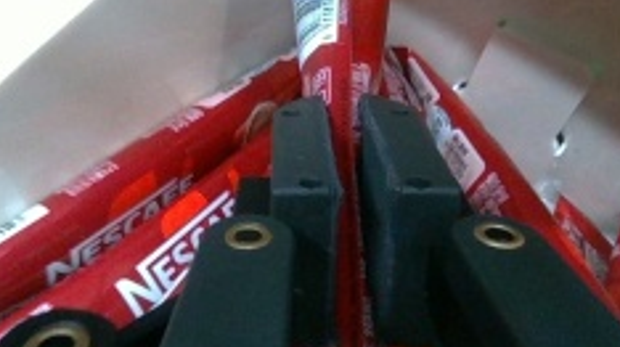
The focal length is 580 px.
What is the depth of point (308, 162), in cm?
8.3
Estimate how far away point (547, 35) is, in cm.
13.3
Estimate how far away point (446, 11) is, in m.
0.148
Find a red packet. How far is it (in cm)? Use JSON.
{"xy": [67, 231], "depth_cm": 10.7}
